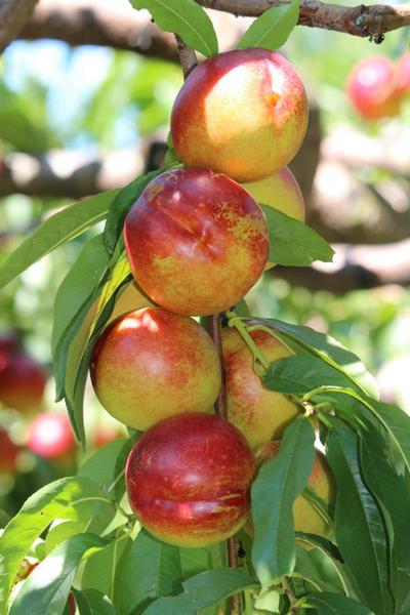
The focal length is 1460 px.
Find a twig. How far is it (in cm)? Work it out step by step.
Position in the image: (186, 56)
Endpoints: (176, 34), (191, 72)
Span in the image = sqrt((191 - 176)^2 + (72 - 34)^2) = 41 px
Physical span: about 2.2 cm
Distance from the camera = focal length * physical span / span in the image = 1460 * 2.2 / 41 = 78.3 cm
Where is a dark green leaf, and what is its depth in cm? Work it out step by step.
Position in the image: (279, 502)
Endpoints: (262, 586), (297, 420)
Span in the image = sqrt((297 - 262)^2 + (586 - 420)^2) = 170 px
Physical span: about 7.3 cm
Distance from the camera = focal length * physical span / span in the image = 1460 * 7.3 / 170 = 62.7 cm
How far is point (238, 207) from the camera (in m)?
0.669
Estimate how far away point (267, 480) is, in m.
0.634
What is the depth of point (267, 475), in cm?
63.6
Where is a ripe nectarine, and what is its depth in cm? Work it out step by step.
Position in the image: (196, 241)
Endpoints: (170, 171), (221, 311)
Span in the image = sqrt((221 - 170)^2 + (311 - 171)^2) = 149 px
Physical span: about 6.8 cm
Distance from the camera = focal length * physical span / span in the image = 1460 * 6.8 / 149 = 66.6 cm
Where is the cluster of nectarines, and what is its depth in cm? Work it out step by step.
Position in the image: (205, 279)
Endpoints: (176, 541), (234, 53)
Span in the image = sqrt((234 - 176)^2 + (541 - 53)^2) = 491 px
Physical span: about 23.0 cm
Distance from the camera = focal length * physical span / span in the image = 1460 * 23.0 / 491 = 68.4 cm
